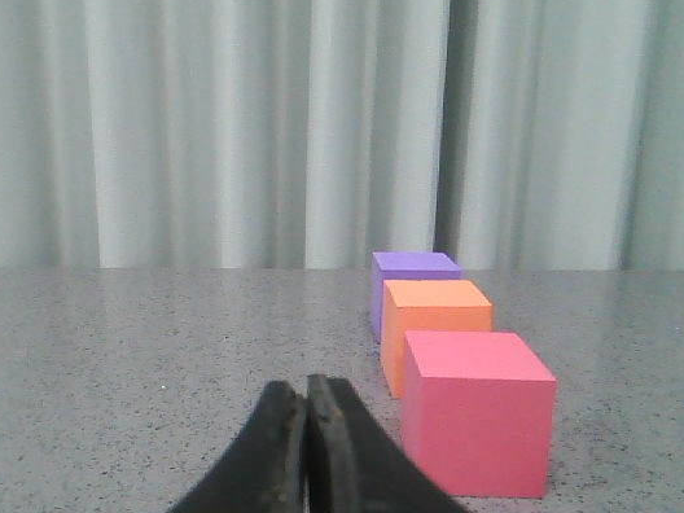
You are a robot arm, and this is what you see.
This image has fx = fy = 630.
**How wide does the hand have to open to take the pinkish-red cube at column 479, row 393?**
0.073 m.

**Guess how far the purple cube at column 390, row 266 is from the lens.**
0.490 m.

